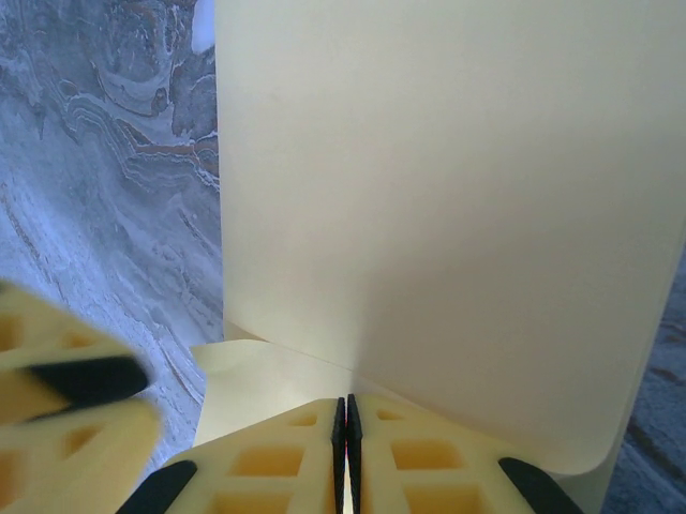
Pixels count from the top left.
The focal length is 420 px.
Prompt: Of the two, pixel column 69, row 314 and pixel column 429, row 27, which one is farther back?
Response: Pixel column 69, row 314

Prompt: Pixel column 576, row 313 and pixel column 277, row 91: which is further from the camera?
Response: Pixel column 277, row 91

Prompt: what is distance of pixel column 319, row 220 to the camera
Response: Approx. 9.1 centimetres

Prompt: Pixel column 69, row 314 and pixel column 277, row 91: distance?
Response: Approx. 7.0 centimetres

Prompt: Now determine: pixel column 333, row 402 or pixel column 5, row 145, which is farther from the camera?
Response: Pixel column 5, row 145

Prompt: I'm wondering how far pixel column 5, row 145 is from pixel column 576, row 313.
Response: Approx. 27.4 centimetres

